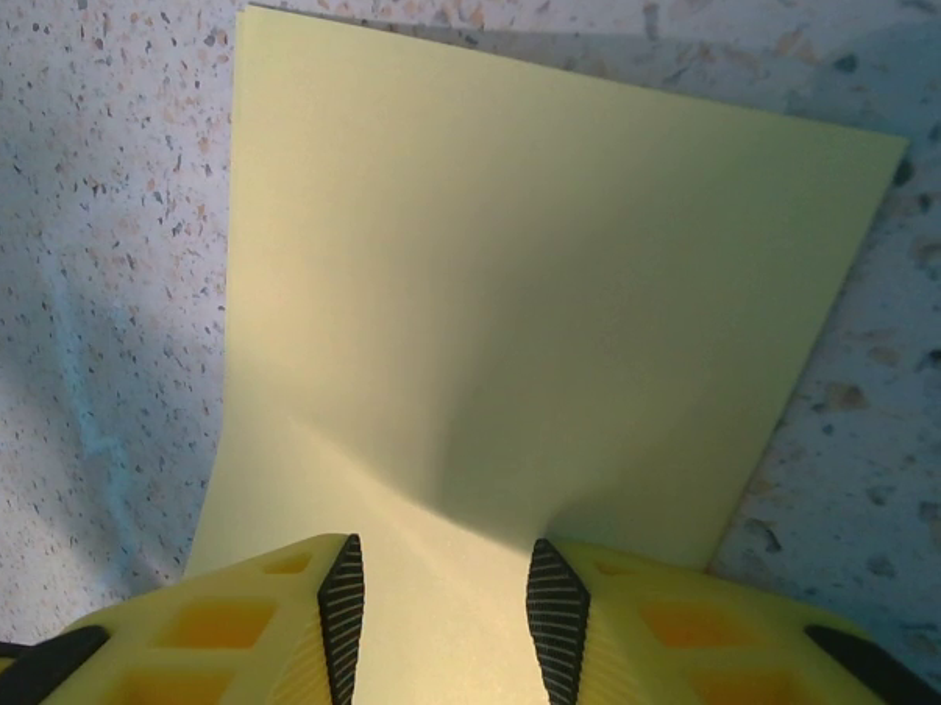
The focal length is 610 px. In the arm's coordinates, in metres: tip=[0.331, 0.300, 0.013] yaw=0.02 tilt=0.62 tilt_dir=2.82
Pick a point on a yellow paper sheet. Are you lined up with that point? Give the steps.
Yellow paper sheet: at (529, 292)
Going straight down, the gripper lands at: (477, 540)
Error right in the picture ≈ 0.009 m
Error up in the picture ≈ 0.042 m
Picture right, in the arm's axes = (cos(yaw), sin(yaw)) = (cos(0.02), sin(0.02)) = (1.000, 0.020)
Picture up, in the arm's axes = (-sin(yaw), cos(yaw)) = (-0.020, 1.000)
Move = error right × picture right + error up × picture up = 0.009 × (1.000, 0.020) + 0.042 × (-0.020, 1.000) = (0.008, 0.042) m
Goal = tip + move = (0.331, 0.300) + (0.008, 0.042) = (0.339, 0.342) m
Length of the move = √(0.008² + 0.042²) = 0.043 m
Lined up (within 0.02 m)? 0.043 ≥ 0.02, so no
